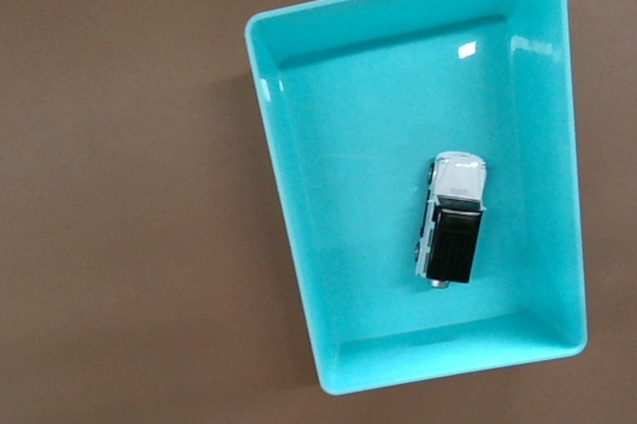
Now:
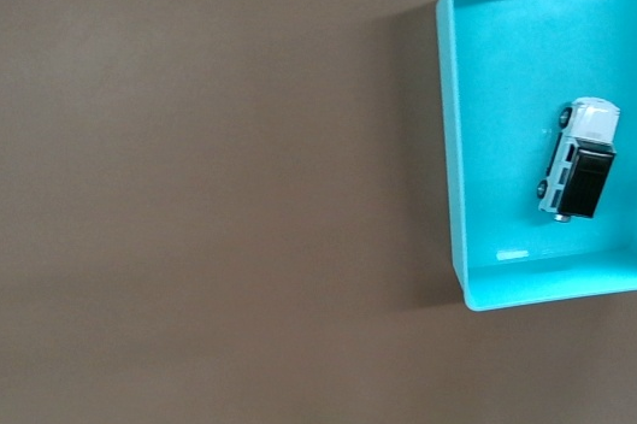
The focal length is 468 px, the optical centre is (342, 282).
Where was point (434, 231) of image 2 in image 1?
hidden
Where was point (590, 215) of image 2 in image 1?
[465, 279]
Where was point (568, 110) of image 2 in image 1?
[432, 165]
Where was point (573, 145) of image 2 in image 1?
[436, 203]
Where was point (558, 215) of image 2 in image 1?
[432, 280]
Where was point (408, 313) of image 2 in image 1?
[291, 393]
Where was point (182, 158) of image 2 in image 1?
[28, 236]
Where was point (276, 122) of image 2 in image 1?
[122, 194]
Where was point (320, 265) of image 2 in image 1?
[187, 344]
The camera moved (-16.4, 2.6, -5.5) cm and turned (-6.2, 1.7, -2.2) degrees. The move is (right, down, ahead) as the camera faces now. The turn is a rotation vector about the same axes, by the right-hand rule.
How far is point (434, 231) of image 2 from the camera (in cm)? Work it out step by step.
In image 1: hidden, so can't triangulate
Estimated depth ≈ 56.0 cm
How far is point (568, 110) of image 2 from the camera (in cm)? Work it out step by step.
In image 1: (432, 165)
Lens distortion: small
Without the rotation = (432, 165) rotated by (6.2, -1.7, 2.2) degrees = (426, 114)
Disparity in x = 426 - 568 = -142 px
Pixels from centre = 426 - 342 = 84 px
Depth = (focal length · move right - pixels from centre · move ahead) / disparity = (468 · (-16.4) - 84 · (-5.5)) / (-142) = (-7675.2 - (-462)) / (-142) = -7213.2 / (-142) = 50.8 cm
